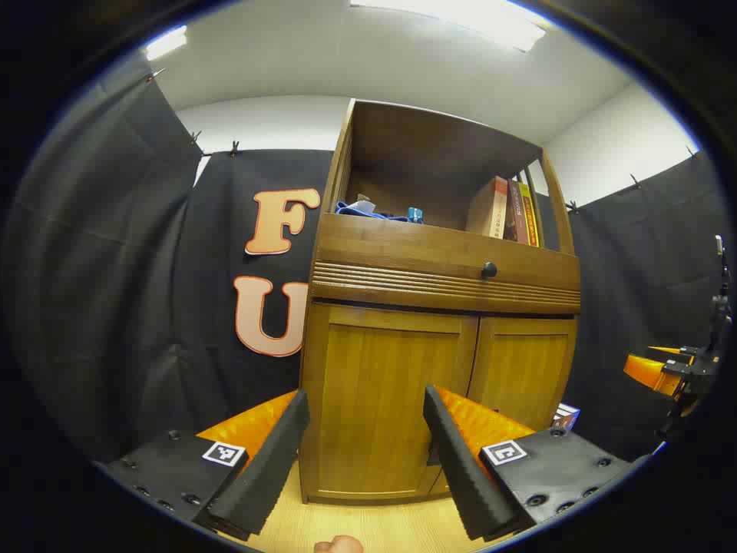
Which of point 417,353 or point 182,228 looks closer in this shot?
point 417,353

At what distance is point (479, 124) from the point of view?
1.787 feet

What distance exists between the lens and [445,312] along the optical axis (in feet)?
1.236

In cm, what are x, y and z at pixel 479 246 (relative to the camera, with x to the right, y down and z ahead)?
(19.6, -6.1, 40.0)

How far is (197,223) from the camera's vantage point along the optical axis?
31.77 inches

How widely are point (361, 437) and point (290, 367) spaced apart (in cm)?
57.0

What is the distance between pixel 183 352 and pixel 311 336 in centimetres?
74.1

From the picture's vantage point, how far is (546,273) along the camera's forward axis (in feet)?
1.317

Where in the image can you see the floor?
[365,526]

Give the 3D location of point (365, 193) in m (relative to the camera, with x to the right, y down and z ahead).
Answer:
(-0.009, -0.328, 0.815)

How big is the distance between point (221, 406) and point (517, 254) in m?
1.206

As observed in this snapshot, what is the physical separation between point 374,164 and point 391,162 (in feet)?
0.207

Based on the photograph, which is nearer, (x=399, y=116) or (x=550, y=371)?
(x=550, y=371)

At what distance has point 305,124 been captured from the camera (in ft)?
3.607

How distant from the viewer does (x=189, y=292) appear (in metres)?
0.752

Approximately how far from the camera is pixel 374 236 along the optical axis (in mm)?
388

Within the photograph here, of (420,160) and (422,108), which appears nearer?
(422,108)

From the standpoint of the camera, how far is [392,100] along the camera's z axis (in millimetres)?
1460
